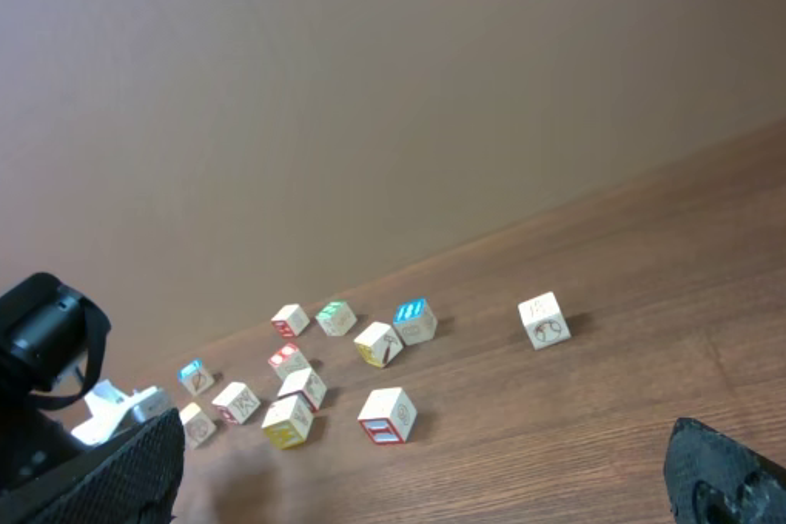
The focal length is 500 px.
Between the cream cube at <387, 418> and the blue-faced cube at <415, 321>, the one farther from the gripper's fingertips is the blue-faced cube.
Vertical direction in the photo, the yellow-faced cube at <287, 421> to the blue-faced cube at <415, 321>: up.
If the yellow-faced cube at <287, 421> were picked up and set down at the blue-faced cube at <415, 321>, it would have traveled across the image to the right.
